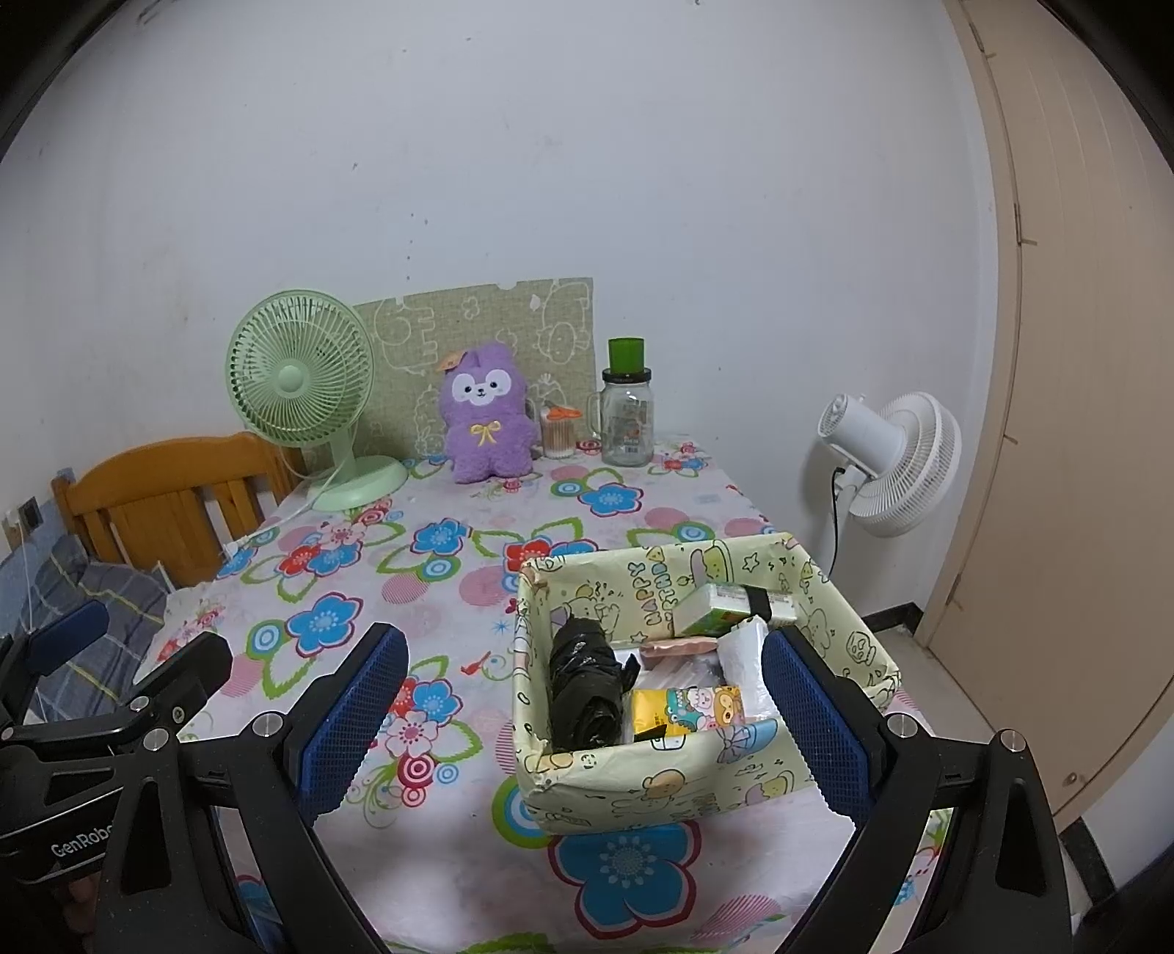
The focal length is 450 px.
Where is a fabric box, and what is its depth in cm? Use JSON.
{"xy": [719, 770], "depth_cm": 17.2}
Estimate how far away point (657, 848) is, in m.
0.199
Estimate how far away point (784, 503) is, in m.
0.911
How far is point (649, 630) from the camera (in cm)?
32.1
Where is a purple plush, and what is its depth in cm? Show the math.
Position in the image: (491, 435)
Edge pixels: (443, 418), (524, 406)
Apparent size = √((524 - 443)² + (418 - 406)²) = 82 px
Real size ≈ 12.4 cm
Depth = focal length · real size / apparent size = 450 · 12.4 / 82 = 68.0 cm
